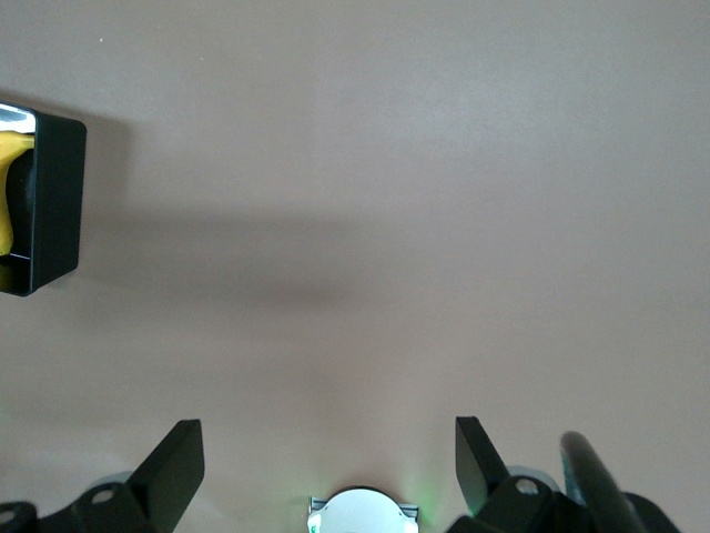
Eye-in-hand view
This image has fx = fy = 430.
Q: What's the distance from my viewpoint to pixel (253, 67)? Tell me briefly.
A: Looks like 572 mm.
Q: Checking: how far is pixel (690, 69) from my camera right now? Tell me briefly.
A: Estimated at 539 mm.
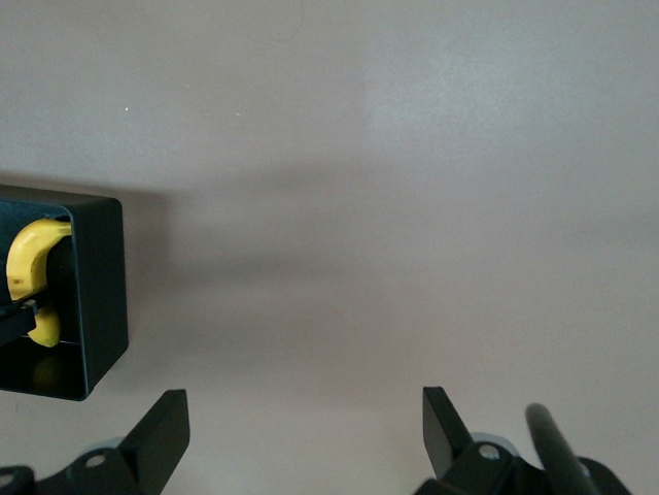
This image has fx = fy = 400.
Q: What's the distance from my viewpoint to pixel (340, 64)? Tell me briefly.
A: Looks like 446 mm.
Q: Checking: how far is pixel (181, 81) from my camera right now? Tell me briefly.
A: Estimated at 468 mm.
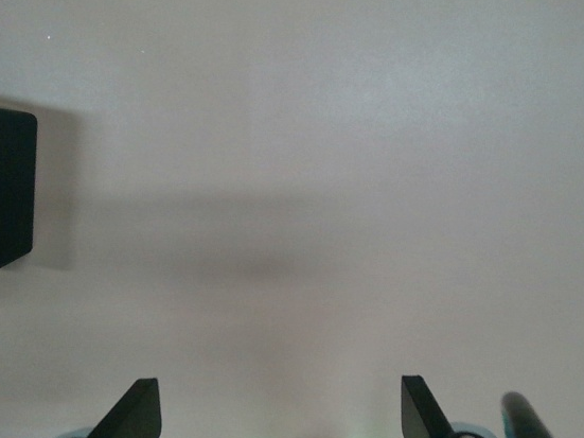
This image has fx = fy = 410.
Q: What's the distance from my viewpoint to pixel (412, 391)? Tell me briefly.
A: Looks like 133 mm.
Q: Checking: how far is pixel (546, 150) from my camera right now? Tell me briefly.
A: Estimated at 572 mm.
